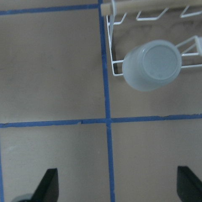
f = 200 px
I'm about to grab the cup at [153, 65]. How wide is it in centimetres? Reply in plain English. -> Probably around 6.0 centimeters.
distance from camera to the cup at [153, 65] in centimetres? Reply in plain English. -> Close to 25.2 centimeters.
